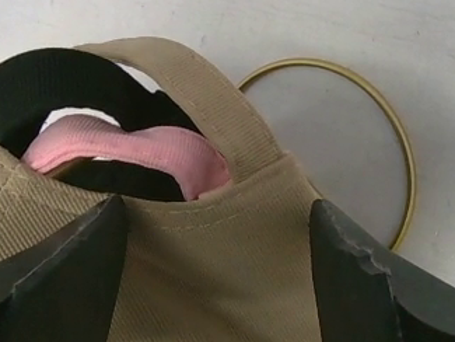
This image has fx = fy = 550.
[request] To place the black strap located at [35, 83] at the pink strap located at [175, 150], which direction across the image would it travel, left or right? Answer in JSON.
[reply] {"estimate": "right"}
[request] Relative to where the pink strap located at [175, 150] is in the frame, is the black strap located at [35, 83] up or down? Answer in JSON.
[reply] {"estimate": "up"}
